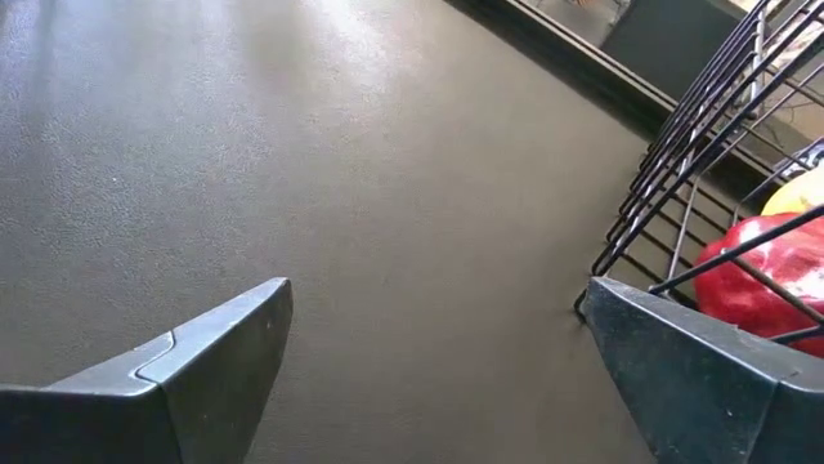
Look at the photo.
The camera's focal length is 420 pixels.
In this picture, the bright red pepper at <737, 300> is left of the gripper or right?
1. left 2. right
2.
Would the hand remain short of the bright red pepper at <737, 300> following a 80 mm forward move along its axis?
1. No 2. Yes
1.
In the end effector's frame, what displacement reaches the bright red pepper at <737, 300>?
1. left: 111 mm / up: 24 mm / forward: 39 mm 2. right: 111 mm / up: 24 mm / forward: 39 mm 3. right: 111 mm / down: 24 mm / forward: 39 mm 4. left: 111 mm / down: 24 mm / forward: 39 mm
3.
